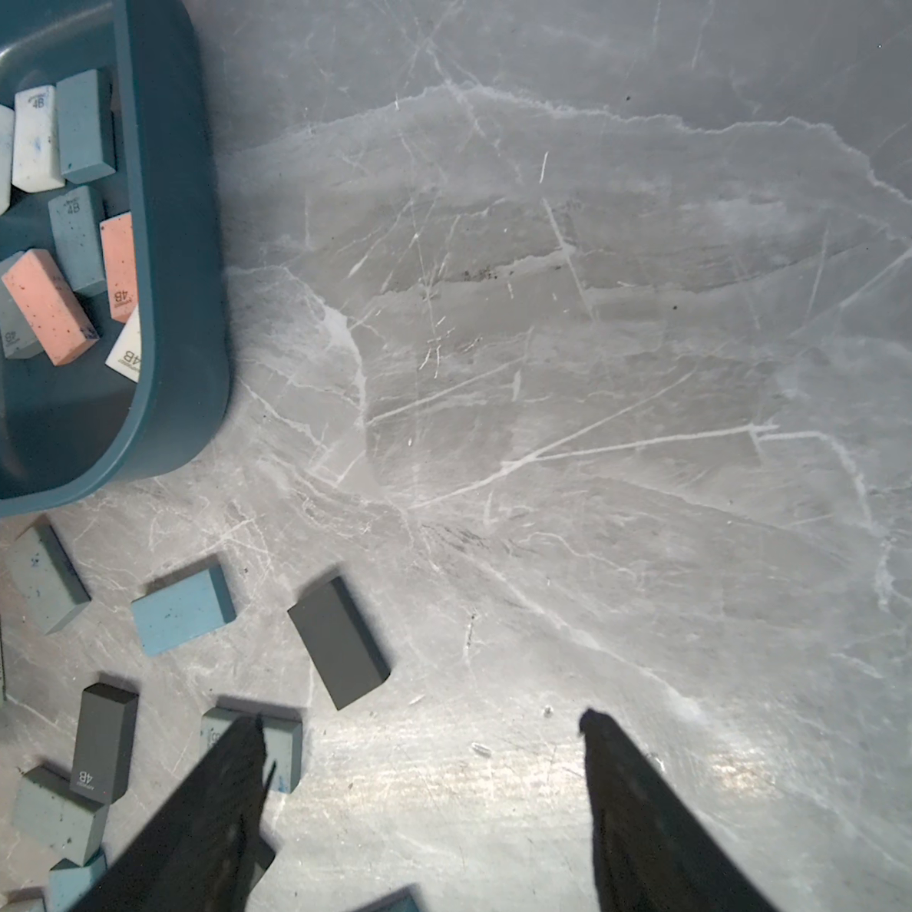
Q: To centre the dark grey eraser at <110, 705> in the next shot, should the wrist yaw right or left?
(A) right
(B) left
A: (B) left
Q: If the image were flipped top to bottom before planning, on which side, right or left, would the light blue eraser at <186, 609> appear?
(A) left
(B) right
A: (A) left
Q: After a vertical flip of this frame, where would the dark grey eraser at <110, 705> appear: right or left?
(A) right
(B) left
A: (B) left
